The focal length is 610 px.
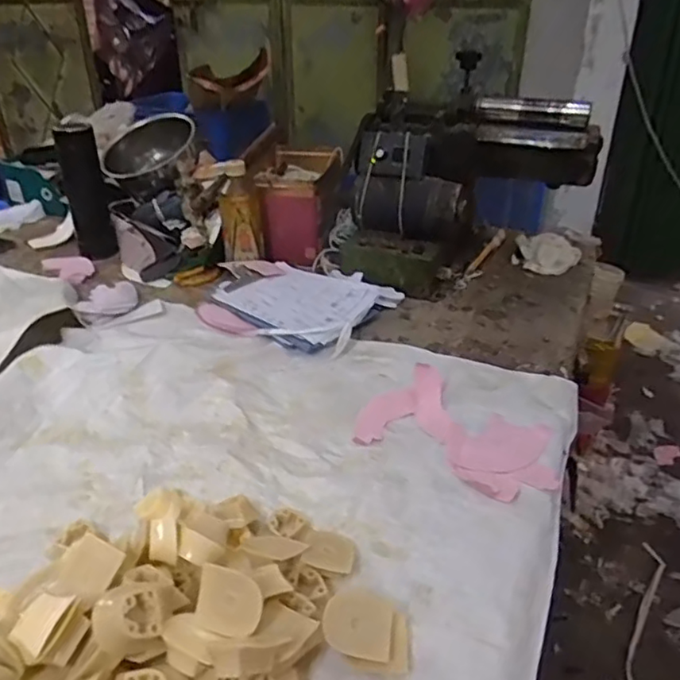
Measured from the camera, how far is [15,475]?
607 mm

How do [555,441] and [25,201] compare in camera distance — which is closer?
[555,441]

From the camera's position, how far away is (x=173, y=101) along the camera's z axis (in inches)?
102.94

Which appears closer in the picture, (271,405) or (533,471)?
(533,471)

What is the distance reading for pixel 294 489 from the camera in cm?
59.5

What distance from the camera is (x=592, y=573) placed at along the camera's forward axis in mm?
1315

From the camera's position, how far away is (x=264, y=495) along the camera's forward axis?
588 millimetres

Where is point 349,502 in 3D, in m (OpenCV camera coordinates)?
(0.010, 0.156, 0.585)

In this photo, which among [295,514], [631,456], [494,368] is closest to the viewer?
[295,514]

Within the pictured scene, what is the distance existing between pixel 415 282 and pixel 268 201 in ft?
0.893

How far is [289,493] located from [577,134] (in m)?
0.691

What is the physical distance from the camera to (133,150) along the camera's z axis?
118.7cm

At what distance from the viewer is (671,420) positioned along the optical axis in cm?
177.8

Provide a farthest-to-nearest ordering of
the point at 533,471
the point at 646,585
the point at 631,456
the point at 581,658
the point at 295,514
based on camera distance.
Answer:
the point at 631,456 > the point at 646,585 > the point at 581,658 > the point at 533,471 > the point at 295,514

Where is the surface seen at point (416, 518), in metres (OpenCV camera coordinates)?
(0.071, 0.165, 0.565)

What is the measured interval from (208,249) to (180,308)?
19.6 cm

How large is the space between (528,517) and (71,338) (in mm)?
614

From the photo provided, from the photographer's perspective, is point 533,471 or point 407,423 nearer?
point 533,471

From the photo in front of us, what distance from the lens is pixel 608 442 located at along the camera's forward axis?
5.397 feet

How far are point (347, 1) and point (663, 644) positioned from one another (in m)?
2.213

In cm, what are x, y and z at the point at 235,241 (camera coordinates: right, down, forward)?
(-16.7, -15.6, 97.2)

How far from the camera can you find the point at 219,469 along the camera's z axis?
608 millimetres

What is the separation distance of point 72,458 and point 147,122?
0.749 meters
